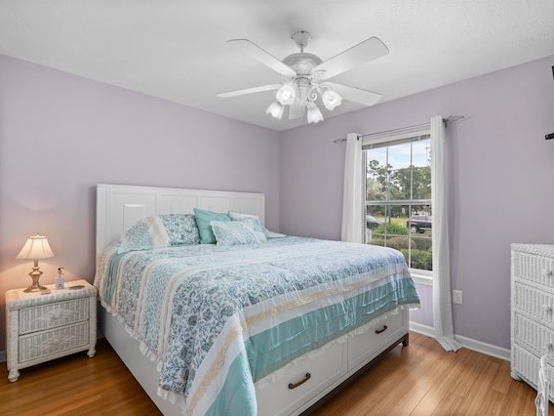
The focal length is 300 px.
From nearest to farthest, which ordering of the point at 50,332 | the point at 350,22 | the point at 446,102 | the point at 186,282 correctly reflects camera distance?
the point at 186,282 → the point at 350,22 → the point at 50,332 → the point at 446,102

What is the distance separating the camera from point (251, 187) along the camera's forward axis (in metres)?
4.24

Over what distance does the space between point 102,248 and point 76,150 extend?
0.93 m

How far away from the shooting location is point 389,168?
338 cm

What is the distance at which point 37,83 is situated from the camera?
8.64ft

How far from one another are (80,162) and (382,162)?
10.2 ft

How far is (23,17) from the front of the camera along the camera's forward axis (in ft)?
6.60

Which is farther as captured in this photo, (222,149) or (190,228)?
(222,149)

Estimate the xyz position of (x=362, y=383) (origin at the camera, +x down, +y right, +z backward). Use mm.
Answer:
(1263, 618, -2132)

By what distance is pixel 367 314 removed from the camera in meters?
2.11

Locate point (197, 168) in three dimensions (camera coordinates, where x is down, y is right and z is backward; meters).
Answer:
(-0.48, -0.96, -3.67)

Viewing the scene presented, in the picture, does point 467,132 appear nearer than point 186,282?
No

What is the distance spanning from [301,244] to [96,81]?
2.50 meters

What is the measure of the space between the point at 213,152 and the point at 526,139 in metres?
3.20

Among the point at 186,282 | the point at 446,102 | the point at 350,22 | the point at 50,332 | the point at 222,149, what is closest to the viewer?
the point at 186,282

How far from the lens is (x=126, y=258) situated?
2.33 m

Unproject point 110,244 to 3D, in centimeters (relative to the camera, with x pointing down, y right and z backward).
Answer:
(35, -157, -291)

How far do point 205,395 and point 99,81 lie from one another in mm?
2945

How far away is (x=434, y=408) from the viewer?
184 cm

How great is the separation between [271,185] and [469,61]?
2.83 metres

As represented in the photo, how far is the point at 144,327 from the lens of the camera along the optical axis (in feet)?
5.96

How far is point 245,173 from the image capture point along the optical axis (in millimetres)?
4166
